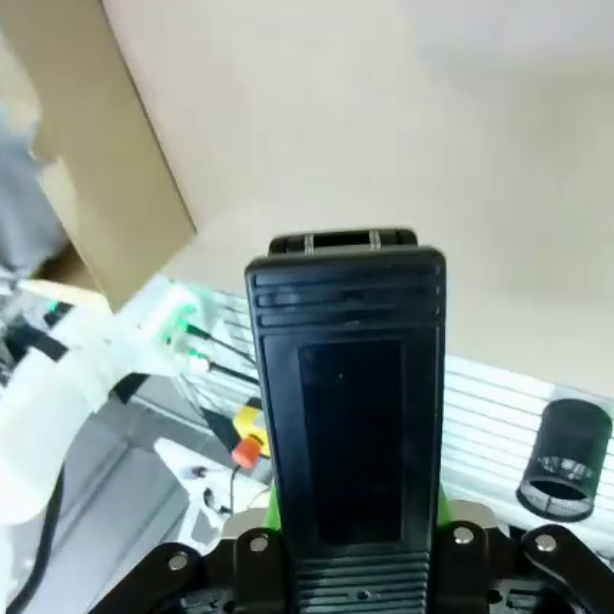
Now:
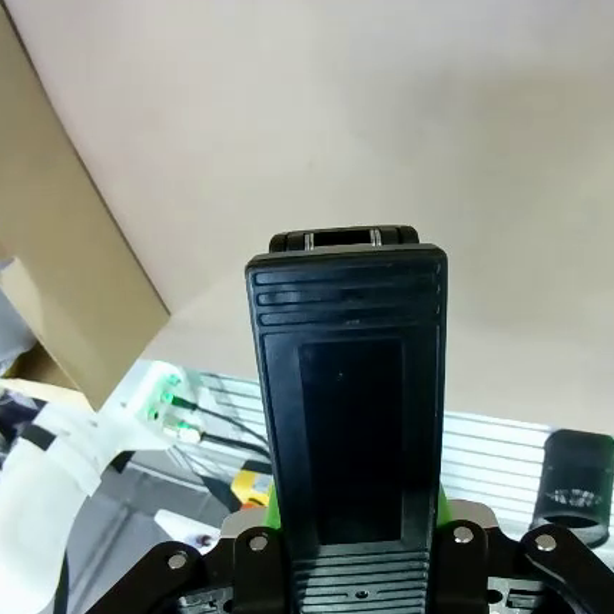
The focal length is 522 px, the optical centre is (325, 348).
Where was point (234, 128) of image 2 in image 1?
[279, 58]
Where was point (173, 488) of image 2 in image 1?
[175, 426]
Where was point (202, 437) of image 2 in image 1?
[211, 366]
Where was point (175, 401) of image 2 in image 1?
[189, 329]
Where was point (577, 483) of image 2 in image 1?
[569, 453]
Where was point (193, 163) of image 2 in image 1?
[237, 88]
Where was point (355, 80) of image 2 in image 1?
[396, 25]
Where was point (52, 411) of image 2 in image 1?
[68, 323]
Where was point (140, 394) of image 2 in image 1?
[156, 320]
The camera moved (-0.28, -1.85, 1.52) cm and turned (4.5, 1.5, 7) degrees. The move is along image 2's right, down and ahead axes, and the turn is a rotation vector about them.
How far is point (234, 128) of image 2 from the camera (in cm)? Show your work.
In image 1: (279, 58)
Lens distortion: too large to triangulate
Depth by eye ~ 21.7 cm
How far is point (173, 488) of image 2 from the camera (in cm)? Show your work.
In image 1: (175, 426)
Lens distortion: too large to triangulate
Depth by eye ~ 376.2 cm
